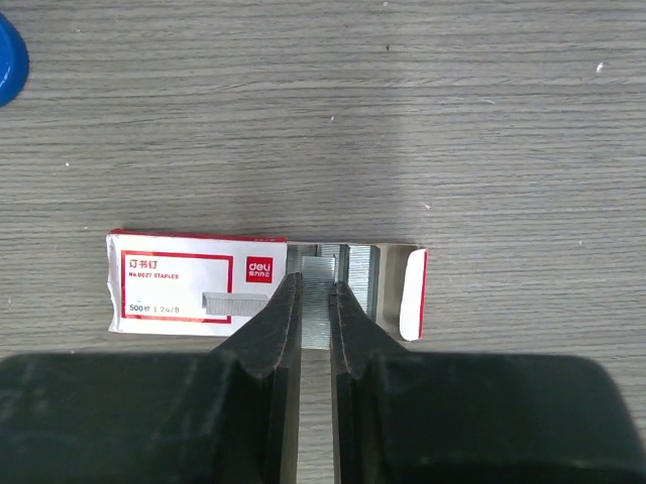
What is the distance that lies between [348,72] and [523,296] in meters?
0.121

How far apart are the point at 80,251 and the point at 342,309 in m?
0.115

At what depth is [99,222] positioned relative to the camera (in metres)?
0.158

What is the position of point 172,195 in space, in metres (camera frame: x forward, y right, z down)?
(0.158, -0.061, -0.019)

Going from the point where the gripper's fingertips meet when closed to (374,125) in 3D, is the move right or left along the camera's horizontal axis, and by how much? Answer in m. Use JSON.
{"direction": "right", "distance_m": 0.023}

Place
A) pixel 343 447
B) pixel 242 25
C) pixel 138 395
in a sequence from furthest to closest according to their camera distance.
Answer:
pixel 242 25 → pixel 343 447 → pixel 138 395

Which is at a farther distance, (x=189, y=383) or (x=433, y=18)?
(x=433, y=18)

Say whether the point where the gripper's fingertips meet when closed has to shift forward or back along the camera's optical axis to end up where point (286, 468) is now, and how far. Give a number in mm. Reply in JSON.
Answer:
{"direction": "back", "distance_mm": 71}

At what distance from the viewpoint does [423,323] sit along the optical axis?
17.0cm

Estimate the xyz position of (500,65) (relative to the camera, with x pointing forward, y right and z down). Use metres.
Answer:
(0.160, 0.072, -0.072)

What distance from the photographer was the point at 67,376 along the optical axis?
0.033 metres

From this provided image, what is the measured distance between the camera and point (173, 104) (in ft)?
0.507

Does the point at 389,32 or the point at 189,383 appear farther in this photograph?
the point at 389,32

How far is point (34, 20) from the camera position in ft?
0.488

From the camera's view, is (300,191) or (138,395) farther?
(300,191)

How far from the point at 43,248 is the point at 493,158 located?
0.615 feet

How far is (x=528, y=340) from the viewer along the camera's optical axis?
17.4cm

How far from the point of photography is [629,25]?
16.1cm

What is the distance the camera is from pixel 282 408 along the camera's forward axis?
0.066m

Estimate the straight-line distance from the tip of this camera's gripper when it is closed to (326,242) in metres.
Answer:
0.023

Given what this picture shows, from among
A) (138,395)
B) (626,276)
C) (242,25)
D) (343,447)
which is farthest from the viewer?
(626,276)

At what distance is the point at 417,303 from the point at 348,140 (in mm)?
71

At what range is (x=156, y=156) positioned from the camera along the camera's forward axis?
0.157m

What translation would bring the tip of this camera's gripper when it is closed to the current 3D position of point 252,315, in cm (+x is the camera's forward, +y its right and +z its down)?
(0.4, -2.5, 1.1)

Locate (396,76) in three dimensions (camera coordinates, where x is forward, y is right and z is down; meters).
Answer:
(0.158, 0.029, -0.067)

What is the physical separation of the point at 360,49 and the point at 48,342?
0.175m

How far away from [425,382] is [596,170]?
0.581 feet
